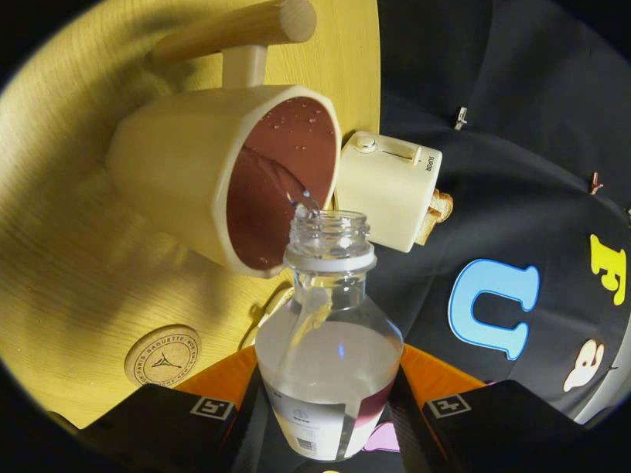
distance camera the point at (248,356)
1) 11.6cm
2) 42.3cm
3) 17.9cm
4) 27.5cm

1

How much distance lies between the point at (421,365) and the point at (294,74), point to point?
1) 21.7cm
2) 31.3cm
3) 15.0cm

2

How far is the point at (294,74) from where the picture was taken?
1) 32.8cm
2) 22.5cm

2

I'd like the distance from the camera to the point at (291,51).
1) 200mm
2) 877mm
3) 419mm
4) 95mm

1

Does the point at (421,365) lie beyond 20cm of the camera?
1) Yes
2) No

2

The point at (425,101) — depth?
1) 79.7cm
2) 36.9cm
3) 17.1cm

1

